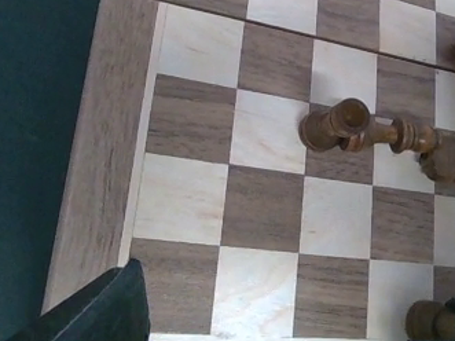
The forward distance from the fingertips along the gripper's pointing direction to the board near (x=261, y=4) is 14.7 cm.
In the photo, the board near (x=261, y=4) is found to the left of the gripper.
